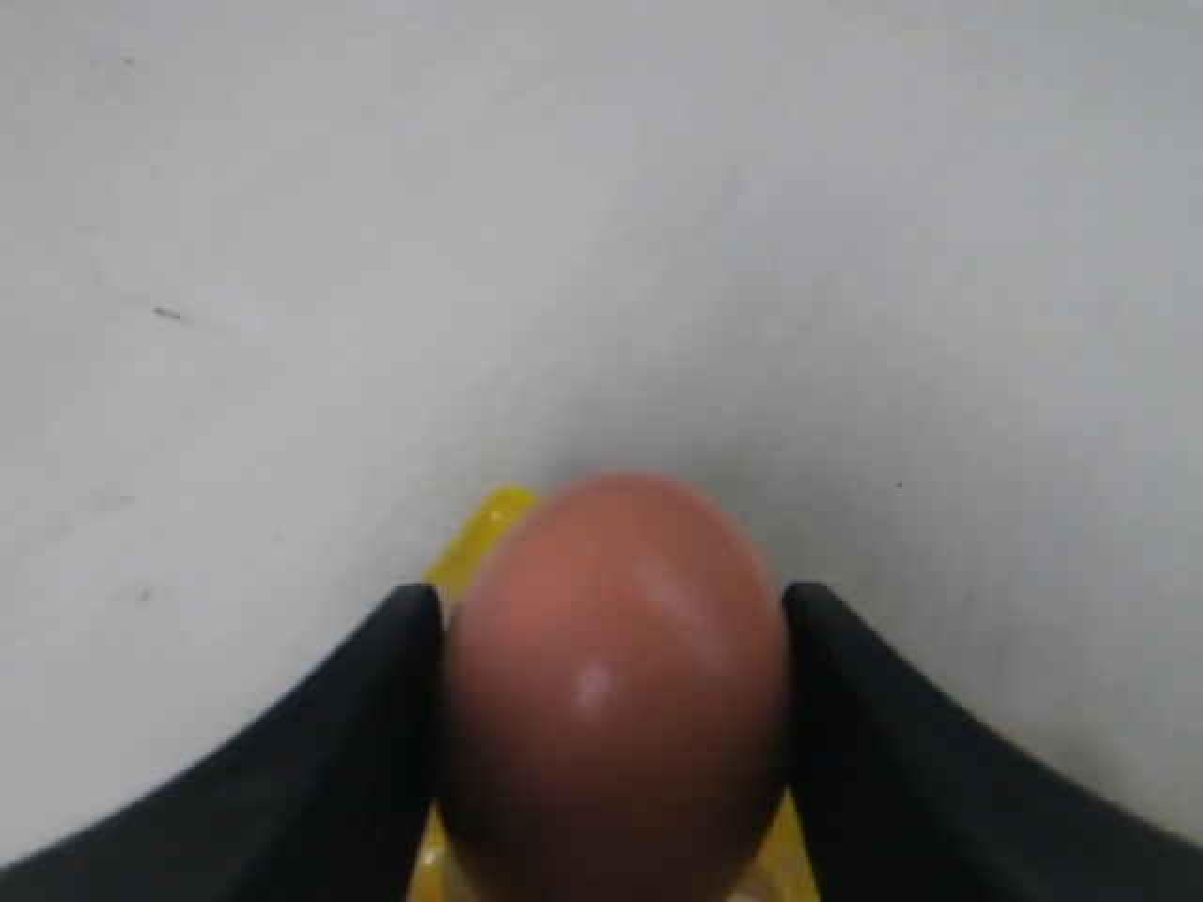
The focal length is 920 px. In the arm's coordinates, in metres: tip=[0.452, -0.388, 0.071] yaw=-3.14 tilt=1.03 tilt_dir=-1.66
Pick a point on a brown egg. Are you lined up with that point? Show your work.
Brown egg: pixel (615, 658)
Spot straight below the gripper: (611, 655)
Error right in the image ≈ -0.004 m
Error up in the image ≈ -0.010 m
Image right, in the arm's axes = (cos(yaw), sin(yaw)) = (cos(-3.14), sin(-3.14)) = (-1.000, -0.002)
Image up, in the arm's axes = (-sin(yaw), cos(yaw)) = (0.002, -1.000)
Move = error right · image right + error up · image up = -0.004 · (-1.000, -0.002) + (-0.010) · (0.002, -1.000) = (0.004, 0.010) m
Goal = tip + move = (0.452, -0.388) + (0.004, 0.010) = (0.456, -0.378) m
Distance to move = √(0.004² + 0.010²) = 0.011 m
Lined up (within 0.02 m)? 0.011 < 0.02, so yes
